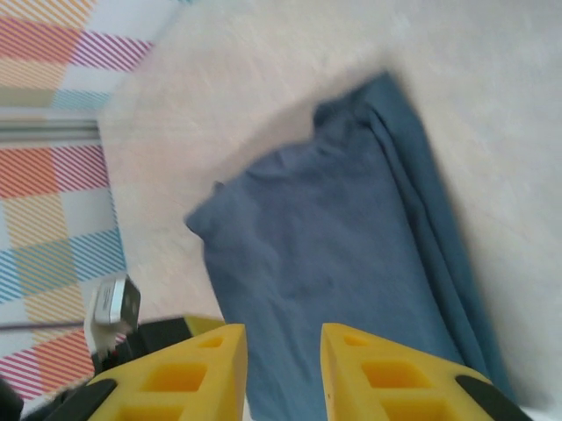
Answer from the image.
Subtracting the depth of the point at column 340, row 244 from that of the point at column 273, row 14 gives forty millimetres.
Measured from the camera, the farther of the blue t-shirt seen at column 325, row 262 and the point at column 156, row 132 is the point at column 156, row 132.
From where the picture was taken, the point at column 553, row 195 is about one hundred fifty-three millimetres away.
